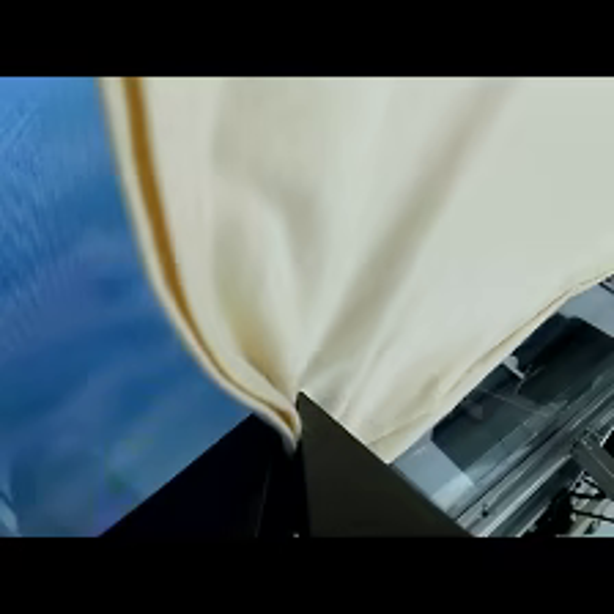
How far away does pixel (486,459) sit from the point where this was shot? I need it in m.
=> It's about 0.425 metres away.
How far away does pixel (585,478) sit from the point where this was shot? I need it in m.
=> It's about 0.730 metres away.
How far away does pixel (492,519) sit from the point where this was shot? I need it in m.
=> It's about 0.498 metres away.
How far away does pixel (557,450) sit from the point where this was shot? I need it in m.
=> It's about 0.566 metres away.
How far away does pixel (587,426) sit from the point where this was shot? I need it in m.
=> It's about 0.594 metres away.
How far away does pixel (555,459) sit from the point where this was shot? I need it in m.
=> It's about 0.559 metres away.
